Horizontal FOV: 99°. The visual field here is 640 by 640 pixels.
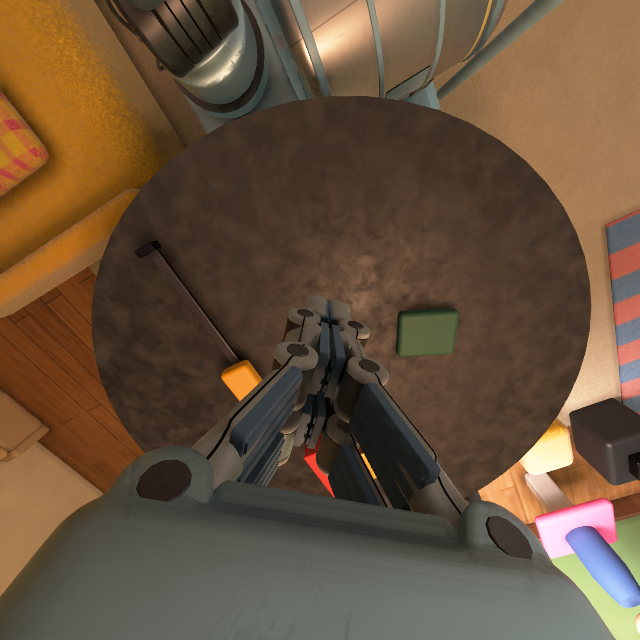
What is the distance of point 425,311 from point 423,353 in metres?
0.10

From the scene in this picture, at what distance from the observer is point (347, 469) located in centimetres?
9.2

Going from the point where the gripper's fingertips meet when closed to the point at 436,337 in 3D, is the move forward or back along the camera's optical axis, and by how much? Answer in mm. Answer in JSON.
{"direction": "forward", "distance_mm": 463}

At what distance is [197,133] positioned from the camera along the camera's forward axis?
1.14 meters

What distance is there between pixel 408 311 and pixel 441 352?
0.419ft

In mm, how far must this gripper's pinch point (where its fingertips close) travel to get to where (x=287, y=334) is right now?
33

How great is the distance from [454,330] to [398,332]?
0.12 metres

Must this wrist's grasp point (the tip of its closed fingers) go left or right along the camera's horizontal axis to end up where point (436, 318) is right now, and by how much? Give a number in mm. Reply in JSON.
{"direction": "right", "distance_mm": 253}

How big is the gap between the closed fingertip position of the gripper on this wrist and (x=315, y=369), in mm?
47

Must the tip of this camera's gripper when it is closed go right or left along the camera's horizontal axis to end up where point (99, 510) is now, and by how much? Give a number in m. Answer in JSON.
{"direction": "left", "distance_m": 0.029}

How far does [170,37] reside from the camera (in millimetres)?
385

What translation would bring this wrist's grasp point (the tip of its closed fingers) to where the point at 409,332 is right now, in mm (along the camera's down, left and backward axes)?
(12, -199, -457)

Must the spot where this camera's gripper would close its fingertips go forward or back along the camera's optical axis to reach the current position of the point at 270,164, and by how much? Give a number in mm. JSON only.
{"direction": "forward", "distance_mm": 352}

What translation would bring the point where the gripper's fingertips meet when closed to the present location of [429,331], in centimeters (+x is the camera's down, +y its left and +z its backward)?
(0.9, -24.2, -45.7)

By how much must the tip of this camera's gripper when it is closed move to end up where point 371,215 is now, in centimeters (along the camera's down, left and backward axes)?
(-22.0, -10.2, -38.8)

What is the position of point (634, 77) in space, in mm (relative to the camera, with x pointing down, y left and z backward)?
(-949, -1231, -1074)

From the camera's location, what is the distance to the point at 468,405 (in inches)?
28.61

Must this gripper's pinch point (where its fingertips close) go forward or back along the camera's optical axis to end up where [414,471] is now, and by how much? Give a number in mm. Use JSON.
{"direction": "back", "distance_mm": 83}

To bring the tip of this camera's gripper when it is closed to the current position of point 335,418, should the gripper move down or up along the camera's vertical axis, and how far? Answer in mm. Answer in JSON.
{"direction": "down", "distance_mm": 23}

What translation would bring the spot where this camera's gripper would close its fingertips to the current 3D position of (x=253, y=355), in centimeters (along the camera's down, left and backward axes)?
(7.0, 15.9, -51.3)
